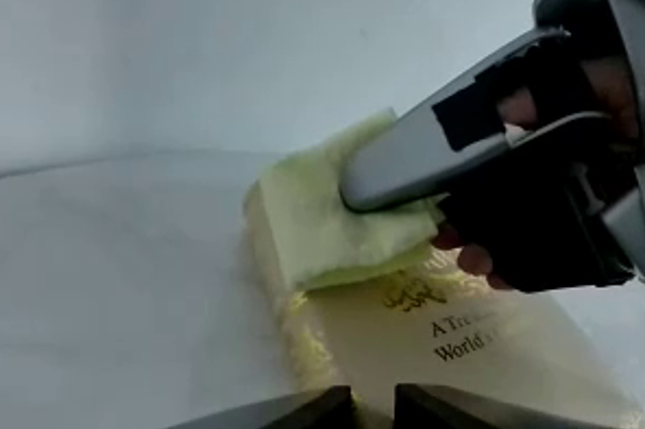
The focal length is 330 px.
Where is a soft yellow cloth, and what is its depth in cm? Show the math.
Pixel: (327, 247)
Edges: (316, 146), (372, 276)
Size in the image = √((372 − 316)² + (276 − 146)²) = 142 px
Actual size ≈ 6.7 cm
Depth = focal length × actual size / size in the image = 330 × 6.7 / 142 = 15.6 cm
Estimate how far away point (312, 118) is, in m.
0.29
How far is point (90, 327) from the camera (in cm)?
11.7
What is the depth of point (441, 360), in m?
0.13
